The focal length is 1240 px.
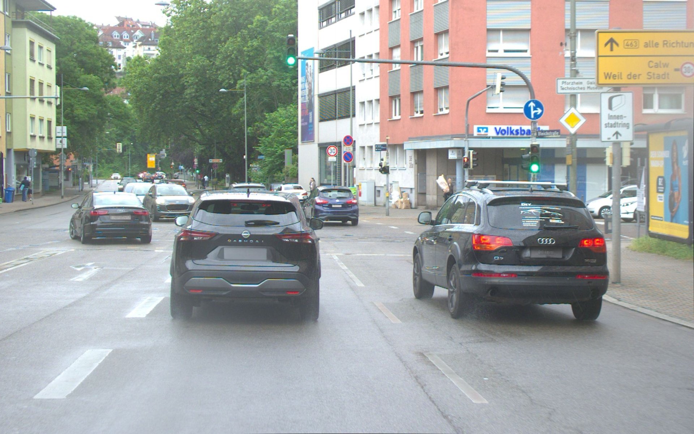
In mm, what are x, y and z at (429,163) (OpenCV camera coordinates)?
(4580, -2651, 67050)

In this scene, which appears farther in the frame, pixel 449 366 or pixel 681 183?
pixel 681 183

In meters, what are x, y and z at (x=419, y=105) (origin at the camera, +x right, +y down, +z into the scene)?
(4.05, -5.76, 67.19)

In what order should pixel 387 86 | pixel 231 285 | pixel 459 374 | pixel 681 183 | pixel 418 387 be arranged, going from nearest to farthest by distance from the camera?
pixel 418 387 < pixel 459 374 < pixel 231 285 < pixel 681 183 < pixel 387 86

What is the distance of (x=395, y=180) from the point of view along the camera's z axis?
72.9 meters

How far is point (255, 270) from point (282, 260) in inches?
13.0

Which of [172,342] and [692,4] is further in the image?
[692,4]

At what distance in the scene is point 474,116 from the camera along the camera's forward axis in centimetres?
6069

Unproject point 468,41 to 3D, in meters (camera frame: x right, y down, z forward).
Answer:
(6.07, -8.28, 60.51)

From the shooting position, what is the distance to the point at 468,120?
60679 mm

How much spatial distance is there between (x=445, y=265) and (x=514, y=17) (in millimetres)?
44612

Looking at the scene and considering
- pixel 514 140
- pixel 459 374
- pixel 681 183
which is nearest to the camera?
pixel 459 374

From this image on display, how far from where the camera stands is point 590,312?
16.1m

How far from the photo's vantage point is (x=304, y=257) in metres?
14.2

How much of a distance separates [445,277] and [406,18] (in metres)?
54.2

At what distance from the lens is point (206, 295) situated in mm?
14173

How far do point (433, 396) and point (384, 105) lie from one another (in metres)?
65.3

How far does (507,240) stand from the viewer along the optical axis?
49.5 ft

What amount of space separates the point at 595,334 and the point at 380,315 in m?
2.96

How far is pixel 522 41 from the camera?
6090cm

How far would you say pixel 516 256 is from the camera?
15010mm

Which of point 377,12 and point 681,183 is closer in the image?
point 681,183

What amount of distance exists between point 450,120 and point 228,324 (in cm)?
4887
